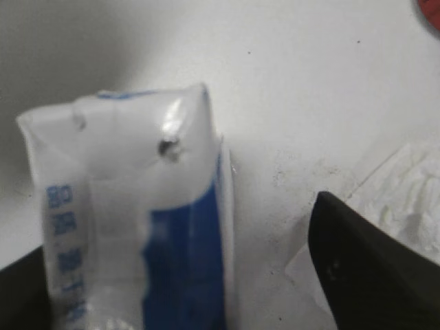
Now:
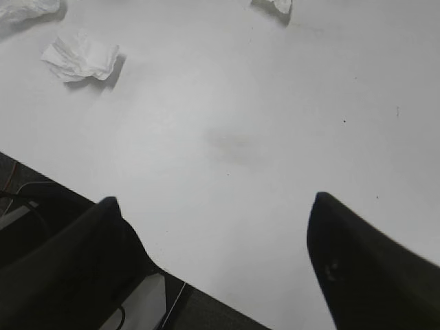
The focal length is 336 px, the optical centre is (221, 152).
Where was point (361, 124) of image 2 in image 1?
out of view
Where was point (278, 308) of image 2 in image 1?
out of view
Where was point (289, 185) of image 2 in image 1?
out of view
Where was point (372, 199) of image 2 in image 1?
out of view
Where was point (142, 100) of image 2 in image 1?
out of view
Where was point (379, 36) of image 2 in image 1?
out of view
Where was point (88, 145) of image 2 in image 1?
out of view
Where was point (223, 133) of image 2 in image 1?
out of view
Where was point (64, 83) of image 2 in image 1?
out of view
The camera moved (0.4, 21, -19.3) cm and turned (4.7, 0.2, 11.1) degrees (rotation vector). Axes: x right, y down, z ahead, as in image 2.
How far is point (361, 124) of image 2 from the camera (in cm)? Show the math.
Same point in image 1: out of view, so can't triangulate
Depth: about 33.4 cm
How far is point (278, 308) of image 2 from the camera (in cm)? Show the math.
Same point in image 1: out of view, so can't triangulate
Depth: about 31.6 cm
